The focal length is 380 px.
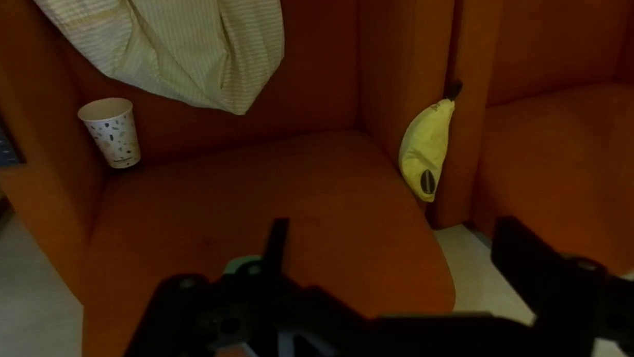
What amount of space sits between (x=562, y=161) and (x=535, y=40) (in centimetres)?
31.8

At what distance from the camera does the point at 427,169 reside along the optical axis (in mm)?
709

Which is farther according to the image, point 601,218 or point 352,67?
point 352,67

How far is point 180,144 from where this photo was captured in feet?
2.603

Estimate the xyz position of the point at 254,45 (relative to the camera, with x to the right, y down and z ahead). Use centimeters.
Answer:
(-11.6, -24.6, 70.7)

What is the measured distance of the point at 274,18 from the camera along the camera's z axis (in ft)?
2.296

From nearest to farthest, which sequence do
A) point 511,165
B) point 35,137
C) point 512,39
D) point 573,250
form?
point 35,137, point 573,250, point 511,165, point 512,39

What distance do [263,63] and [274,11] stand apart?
0.095 meters

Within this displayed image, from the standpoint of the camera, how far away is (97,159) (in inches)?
28.71

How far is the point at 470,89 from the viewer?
691 mm

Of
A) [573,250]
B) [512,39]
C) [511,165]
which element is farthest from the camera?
[512,39]

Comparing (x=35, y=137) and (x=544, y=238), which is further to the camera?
(x=544, y=238)

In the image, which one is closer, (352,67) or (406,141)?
(406,141)

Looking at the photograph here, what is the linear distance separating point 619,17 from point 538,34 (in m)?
0.238

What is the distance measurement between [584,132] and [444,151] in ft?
1.212

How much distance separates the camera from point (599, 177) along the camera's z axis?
2.414ft

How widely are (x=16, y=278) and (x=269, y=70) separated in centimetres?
69.1

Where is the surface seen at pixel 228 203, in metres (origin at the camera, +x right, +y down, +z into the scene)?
(-0.163, 0.047, 0.700)

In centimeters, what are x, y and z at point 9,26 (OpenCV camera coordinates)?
(-41.8, -20.7, 52.6)

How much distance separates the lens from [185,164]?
0.793m

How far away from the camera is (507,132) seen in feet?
2.757

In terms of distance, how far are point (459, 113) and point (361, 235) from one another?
0.301 m

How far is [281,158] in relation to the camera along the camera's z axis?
79.4cm
